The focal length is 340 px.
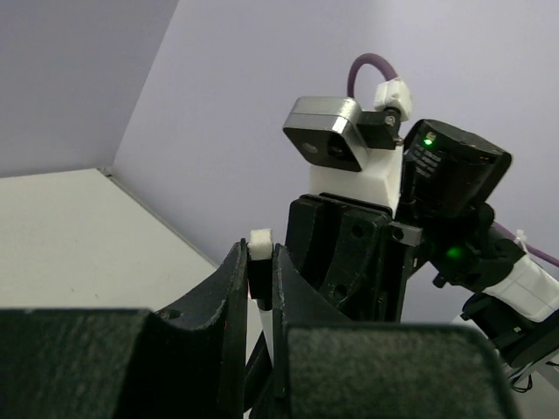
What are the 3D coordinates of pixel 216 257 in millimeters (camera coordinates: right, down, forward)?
(-158, 115, 872)

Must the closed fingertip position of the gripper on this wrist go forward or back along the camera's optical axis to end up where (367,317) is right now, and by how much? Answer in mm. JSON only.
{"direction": "forward", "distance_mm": 44}

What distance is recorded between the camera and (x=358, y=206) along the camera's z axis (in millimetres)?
195

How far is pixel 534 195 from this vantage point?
0.606 meters

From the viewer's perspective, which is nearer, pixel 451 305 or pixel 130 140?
pixel 451 305

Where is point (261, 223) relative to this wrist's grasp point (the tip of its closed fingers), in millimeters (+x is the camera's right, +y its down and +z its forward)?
(-33, 9, 657)

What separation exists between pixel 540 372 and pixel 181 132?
2.976 feet

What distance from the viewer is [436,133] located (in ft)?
0.737

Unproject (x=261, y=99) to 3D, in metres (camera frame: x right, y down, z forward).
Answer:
(-0.036, -0.243, 0.743)

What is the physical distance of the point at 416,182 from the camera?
0.239m

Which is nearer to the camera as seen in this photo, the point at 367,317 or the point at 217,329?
the point at 217,329

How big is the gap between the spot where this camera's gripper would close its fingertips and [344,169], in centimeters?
8.1

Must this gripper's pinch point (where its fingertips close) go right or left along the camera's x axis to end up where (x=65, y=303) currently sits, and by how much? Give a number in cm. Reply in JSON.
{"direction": "left", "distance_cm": 31.9}

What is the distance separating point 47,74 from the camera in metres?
0.624

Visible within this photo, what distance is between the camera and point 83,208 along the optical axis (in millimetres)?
709

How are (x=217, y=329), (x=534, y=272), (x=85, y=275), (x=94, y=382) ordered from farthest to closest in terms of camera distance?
(x=85, y=275)
(x=534, y=272)
(x=217, y=329)
(x=94, y=382)

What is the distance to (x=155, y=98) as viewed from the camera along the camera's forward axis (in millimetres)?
837

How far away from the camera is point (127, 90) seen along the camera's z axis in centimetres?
80.7

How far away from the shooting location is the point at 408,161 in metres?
0.239

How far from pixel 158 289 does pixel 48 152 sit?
0.397 meters

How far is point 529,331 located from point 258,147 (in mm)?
579

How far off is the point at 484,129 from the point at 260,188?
45.9 cm

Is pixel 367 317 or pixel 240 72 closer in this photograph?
pixel 367 317

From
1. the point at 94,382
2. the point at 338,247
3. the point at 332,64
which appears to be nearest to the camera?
the point at 94,382

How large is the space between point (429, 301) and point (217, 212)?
0.517 m

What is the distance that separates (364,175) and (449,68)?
543 millimetres

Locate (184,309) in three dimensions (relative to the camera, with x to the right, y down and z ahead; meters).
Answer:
(-0.022, 0.023, 0.080)
